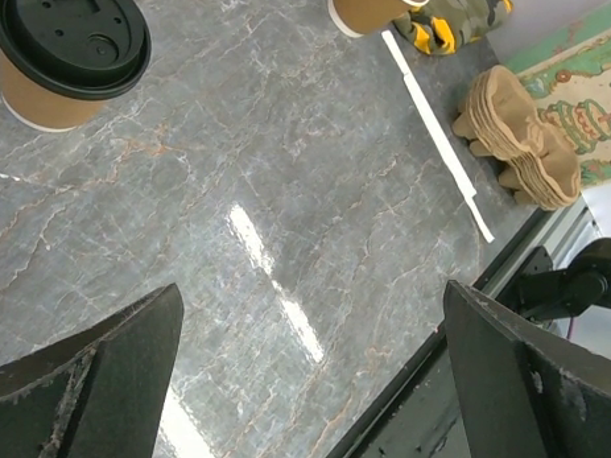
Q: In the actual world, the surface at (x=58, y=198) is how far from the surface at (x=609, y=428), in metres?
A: 0.375
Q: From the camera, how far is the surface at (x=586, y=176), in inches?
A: 29.5
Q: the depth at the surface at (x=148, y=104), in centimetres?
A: 42.9
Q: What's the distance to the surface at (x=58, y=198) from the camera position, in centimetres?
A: 36.9
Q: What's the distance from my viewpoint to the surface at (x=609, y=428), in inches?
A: 2.5
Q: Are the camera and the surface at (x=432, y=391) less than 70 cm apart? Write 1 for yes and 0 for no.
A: 1
